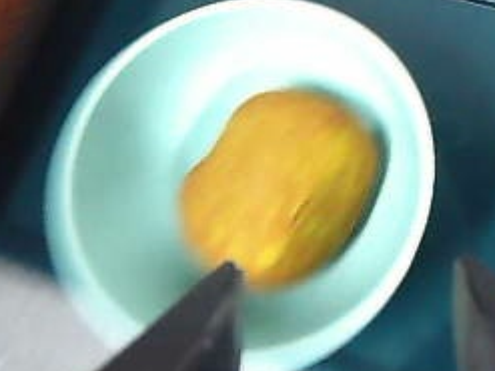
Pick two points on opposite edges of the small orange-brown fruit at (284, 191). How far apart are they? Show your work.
Physical span ≈ 5.4 cm
Edge pixels: (217, 140), (347, 240)
Span in the image = √((347 − 217)² + (240 − 140)²) = 164 px
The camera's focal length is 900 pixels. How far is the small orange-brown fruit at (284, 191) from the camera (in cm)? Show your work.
Depth = focal length × physical span / span in the image = 900 × 5.4 / 164 = 29.6 cm
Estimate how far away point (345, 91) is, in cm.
31.0
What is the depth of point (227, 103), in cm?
33.0
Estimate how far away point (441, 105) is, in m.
0.334
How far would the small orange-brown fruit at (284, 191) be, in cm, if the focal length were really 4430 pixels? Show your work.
Depth = focal length × physical span / span in the image = 4430 × 5.4 / 164 = 145.9 cm
